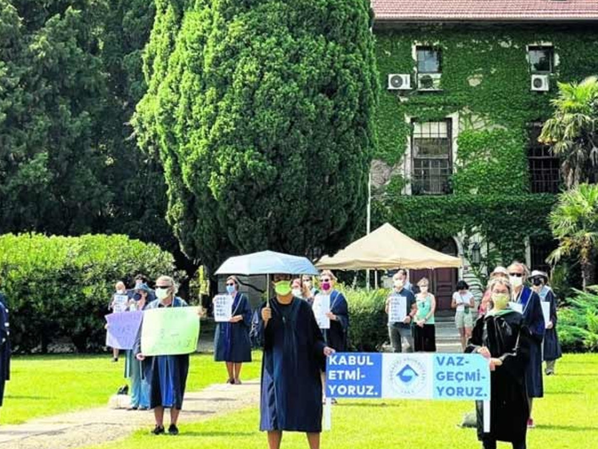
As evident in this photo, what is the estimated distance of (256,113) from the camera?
30.0m

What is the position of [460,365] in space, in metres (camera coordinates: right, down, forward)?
(1.63, 1.43, 11.26)

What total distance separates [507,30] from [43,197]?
53.9 feet

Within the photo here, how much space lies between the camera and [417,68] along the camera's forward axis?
38.2 meters

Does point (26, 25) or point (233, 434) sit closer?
point (233, 434)

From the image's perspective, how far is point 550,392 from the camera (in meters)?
18.1

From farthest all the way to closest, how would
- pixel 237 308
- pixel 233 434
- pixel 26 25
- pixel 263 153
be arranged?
pixel 26 25
pixel 263 153
pixel 237 308
pixel 233 434

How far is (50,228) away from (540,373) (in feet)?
77.1

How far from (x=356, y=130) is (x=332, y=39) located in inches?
102

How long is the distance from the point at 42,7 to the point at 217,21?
8.07 m

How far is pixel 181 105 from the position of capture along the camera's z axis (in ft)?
101

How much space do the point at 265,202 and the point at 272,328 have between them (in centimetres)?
1869

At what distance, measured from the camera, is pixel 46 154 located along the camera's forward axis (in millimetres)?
33097

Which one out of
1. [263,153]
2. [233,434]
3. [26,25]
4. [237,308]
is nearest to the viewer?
[233,434]

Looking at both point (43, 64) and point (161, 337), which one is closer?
point (161, 337)

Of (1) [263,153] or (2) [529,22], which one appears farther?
(2) [529,22]

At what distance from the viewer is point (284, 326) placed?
37.2 ft

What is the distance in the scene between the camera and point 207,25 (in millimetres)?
30865

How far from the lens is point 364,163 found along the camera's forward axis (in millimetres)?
31226

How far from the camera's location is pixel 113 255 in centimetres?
2932

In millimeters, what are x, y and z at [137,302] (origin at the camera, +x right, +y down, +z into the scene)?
(-3172, 1523, 21941)

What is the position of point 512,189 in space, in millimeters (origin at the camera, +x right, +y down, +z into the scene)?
(7283, -1198, 37686)

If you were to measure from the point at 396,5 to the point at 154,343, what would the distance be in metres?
26.6
